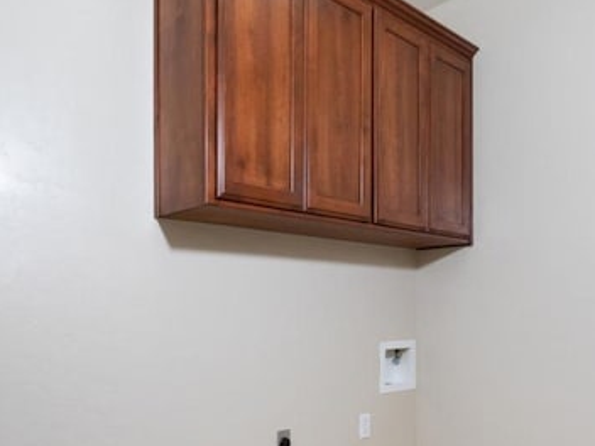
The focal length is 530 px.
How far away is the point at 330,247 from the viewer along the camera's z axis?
2.45m

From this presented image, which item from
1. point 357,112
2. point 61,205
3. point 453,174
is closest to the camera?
point 61,205

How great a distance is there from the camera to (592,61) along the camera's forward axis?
7.80ft

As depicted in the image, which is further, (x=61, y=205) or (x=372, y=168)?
(x=372, y=168)

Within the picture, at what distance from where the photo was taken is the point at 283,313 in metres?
2.21

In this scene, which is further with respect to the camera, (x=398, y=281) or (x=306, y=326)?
(x=398, y=281)

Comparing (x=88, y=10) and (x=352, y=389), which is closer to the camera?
(x=88, y=10)

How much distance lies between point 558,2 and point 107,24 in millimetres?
1936

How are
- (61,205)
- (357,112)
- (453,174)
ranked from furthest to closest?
1. (453,174)
2. (357,112)
3. (61,205)

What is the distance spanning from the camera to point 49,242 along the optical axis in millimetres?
1599

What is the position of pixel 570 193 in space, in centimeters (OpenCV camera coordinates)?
(117, -12, 237)

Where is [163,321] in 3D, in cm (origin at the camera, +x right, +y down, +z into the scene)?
(-48, 35, 183)

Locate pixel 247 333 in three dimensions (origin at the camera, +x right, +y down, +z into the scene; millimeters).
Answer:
(-203, 446, 2076)

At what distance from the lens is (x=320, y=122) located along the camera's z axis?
6.48ft

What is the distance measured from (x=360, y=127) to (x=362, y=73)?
8.5 inches

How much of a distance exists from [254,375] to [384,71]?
135cm

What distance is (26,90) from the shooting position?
1.61 meters

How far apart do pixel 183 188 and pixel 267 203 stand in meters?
0.28

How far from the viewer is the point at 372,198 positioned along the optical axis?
215cm

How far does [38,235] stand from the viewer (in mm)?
1577

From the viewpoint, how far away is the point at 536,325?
2409 mm

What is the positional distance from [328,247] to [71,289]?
119 cm

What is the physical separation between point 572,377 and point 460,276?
674 millimetres
